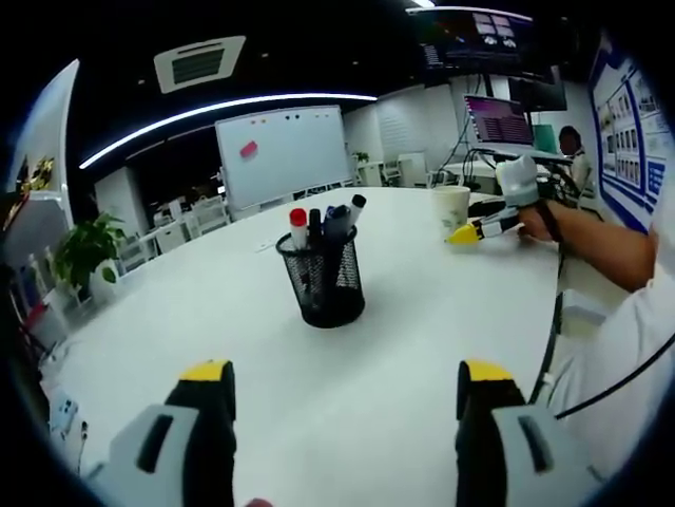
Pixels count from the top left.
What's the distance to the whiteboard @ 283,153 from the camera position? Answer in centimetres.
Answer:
127.4 cm.
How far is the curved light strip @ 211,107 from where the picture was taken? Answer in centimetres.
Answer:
265.8 cm.
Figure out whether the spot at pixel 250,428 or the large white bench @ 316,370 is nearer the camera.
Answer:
The spot at pixel 250,428.
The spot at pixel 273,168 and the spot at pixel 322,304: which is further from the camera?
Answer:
The spot at pixel 273,168.
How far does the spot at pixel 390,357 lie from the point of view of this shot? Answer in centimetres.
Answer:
19.1 cm.
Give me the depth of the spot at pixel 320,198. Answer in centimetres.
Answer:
112.0 cm.
